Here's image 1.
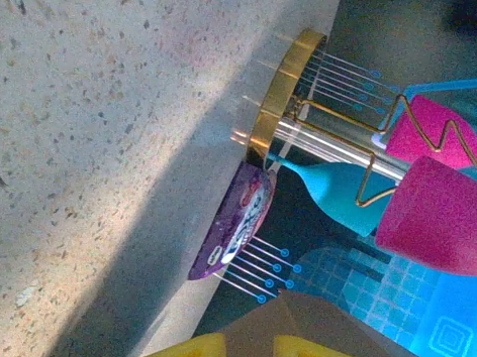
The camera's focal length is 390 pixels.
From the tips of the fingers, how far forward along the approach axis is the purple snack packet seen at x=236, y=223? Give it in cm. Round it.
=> ~30 cm
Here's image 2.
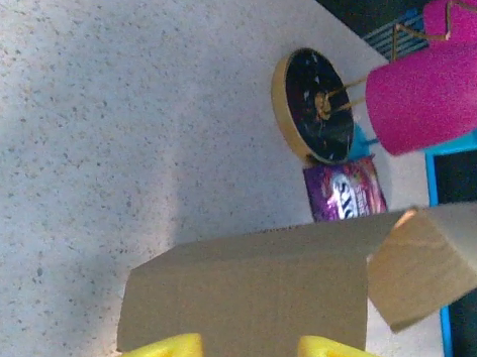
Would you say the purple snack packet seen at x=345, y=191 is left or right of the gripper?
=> right
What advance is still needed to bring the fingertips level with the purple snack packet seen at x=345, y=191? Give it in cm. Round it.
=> ~40 cm
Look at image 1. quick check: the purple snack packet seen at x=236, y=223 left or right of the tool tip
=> left
